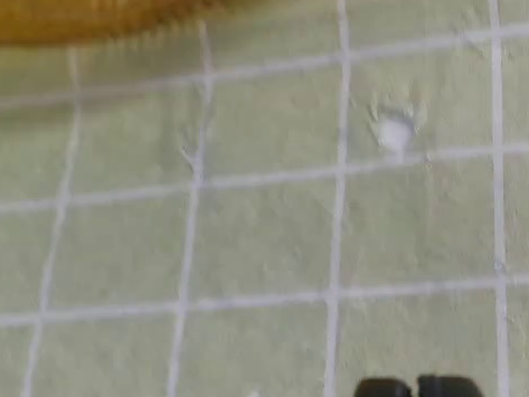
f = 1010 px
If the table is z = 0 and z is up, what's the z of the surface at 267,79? It's 0.000 metres up.
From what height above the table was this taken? It's 0.254 metres up.
